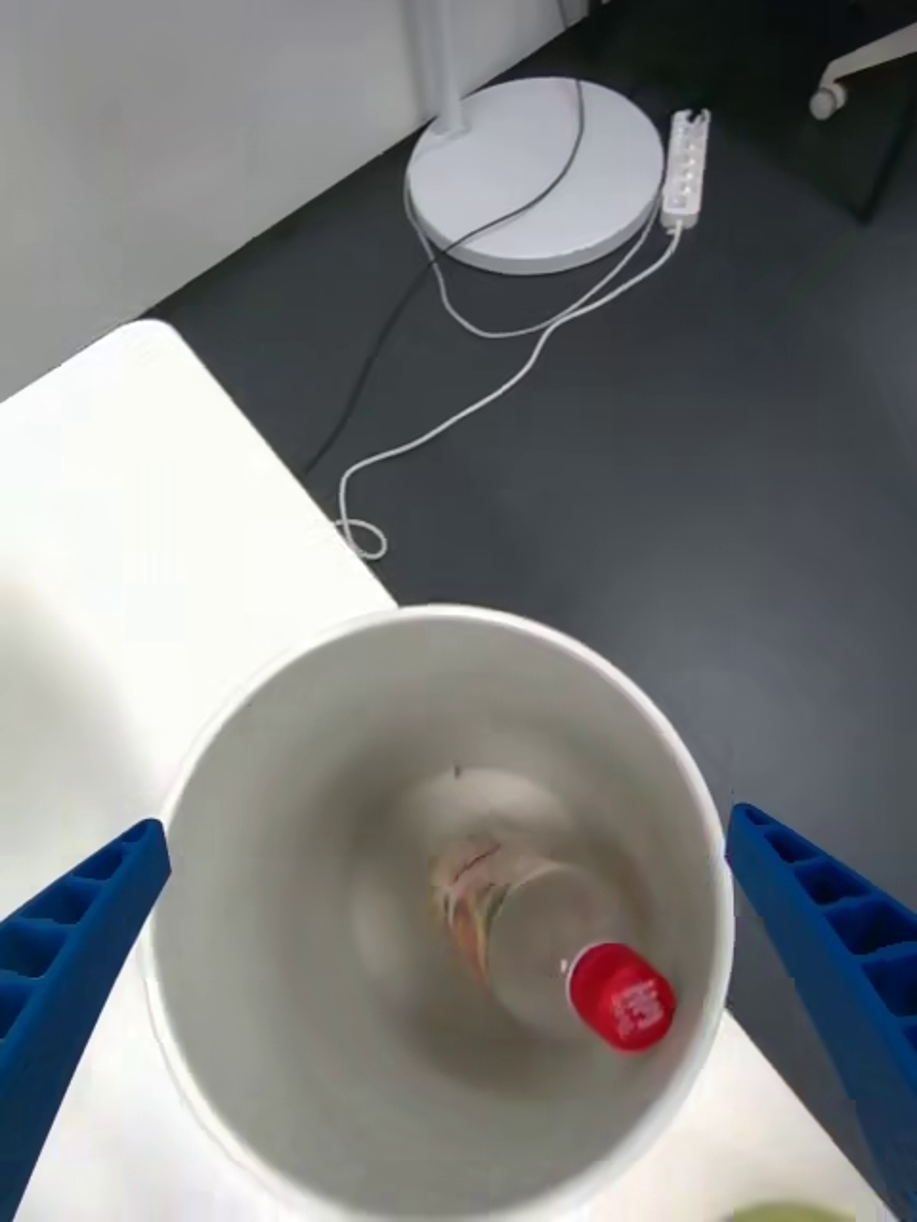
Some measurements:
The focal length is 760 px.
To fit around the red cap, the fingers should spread 1.7 inches.
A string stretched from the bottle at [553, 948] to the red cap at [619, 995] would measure 2.2 inches.
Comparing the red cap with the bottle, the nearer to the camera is the red cap.
